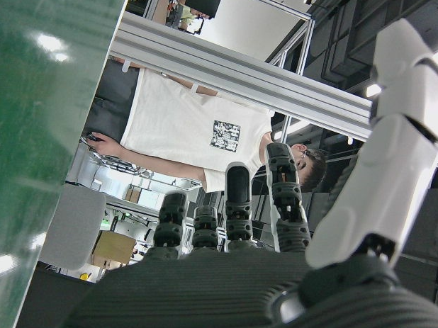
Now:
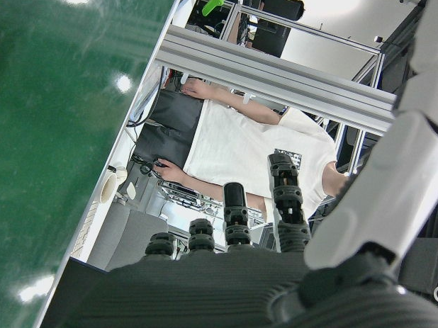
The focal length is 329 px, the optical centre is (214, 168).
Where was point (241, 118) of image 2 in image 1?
[179, 89]
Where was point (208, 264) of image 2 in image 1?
on the gripper
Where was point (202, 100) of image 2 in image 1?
[137, 68]
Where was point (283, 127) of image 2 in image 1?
[221, 99]
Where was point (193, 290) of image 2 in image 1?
on the gripper
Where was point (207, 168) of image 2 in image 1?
[146, 141]
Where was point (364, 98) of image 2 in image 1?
[308, 92]
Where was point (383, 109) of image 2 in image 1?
[324, 102]
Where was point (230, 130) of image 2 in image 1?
[169, 102]
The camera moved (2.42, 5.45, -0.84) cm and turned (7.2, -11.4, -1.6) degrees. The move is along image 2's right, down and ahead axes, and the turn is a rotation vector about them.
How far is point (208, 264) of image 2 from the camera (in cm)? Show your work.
Same point in image 1: it moves with the camera, so can't triangulate
Depth by eye ≈ 10.8 cm
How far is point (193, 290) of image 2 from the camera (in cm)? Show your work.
Same point in image 1: it moves with the camera, so can't triangulate
Depth by eye ≈ 9.3 cm
